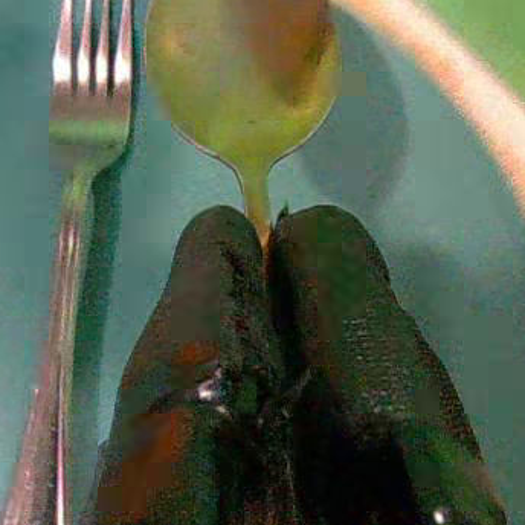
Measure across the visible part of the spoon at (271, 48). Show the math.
Physical span ≈ 4.3 cm
Edge pixels: (172, 125), (329, 4)
Span in the image = √((329 − 172)² + (125 − 4)²) = 198 px
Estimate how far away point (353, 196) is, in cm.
16.4
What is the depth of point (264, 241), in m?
0.10
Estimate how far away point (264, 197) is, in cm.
11.4
